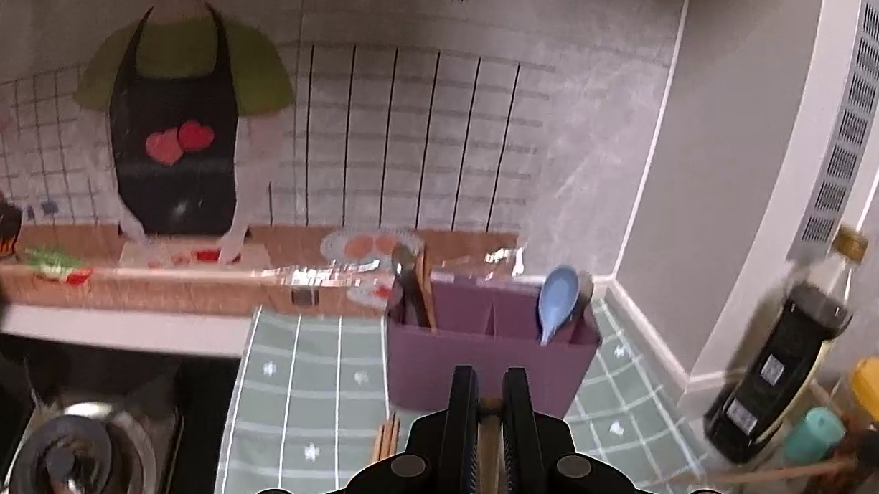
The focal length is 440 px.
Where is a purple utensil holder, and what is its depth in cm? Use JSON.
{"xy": [483, 320], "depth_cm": 44.1}
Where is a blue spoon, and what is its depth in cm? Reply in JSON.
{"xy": [562, 285], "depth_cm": 40.9}
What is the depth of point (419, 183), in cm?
45.9
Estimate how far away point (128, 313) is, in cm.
42.3
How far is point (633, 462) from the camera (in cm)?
38.7
